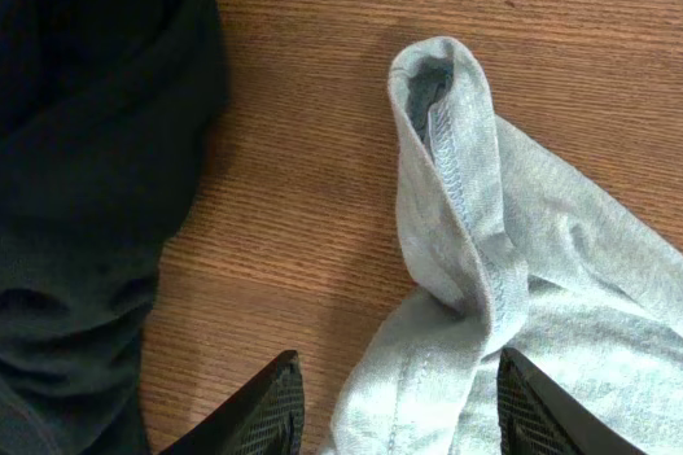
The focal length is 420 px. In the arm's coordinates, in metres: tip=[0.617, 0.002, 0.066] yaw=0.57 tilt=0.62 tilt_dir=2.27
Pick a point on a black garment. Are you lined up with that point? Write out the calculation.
Black garment: pixel (106, 71)
Where the gripper would land if it went straight down: (411, 346)
Gap right in the picture ~ -0.108 m
Gap up in the picture ~ 0.093 m
Picture right, in the arm's axes = (cos(yaw), sin(yaw)) = (cos(0.57), sin(0.57)) = (0.842, 0.540)
Picture up, in the arm's axes = (-sin(yaw), cos(yaw)) = (-0.540, 0.842)
Move = gap right * picture right + gap up * picture up = -0.108 * (0.842, 0.540) + 0.093 * (-0.540, 0.842) = (-0.141, 0.020) m
Target = tip + move = (0.617, 0.002) + (-0.141, 0.020) = (0.476, 0.022) m
Length of the move = sqrt((-0.141)**2 + 0.020**2) = 0.142 m
Lined up (within 0.02 m)? 0.142 >= 0.02, so no
